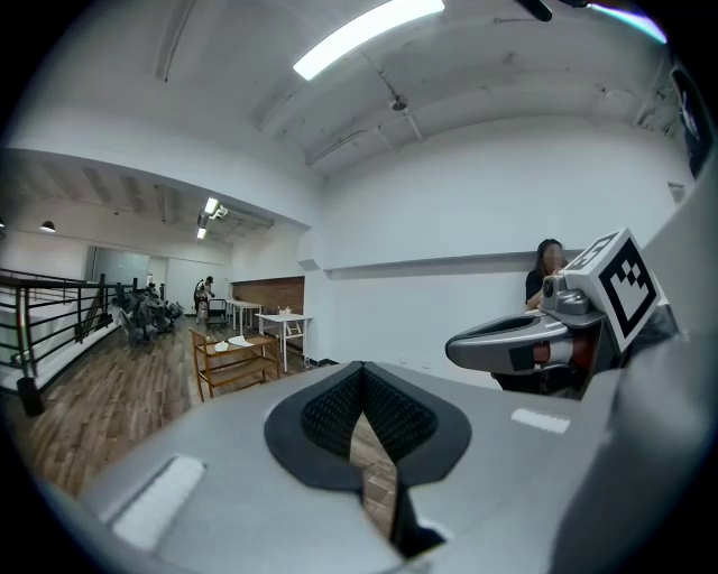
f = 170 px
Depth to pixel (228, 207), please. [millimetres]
Maybe 2856 mm.

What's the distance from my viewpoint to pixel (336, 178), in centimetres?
About 253.4 cm.

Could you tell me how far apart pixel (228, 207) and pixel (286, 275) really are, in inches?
The distance is about 77.6 in.

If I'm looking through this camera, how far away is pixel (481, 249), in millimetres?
Pixel (481, 249) sits about 1350 mm away.

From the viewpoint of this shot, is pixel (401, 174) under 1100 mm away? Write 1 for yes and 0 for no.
0

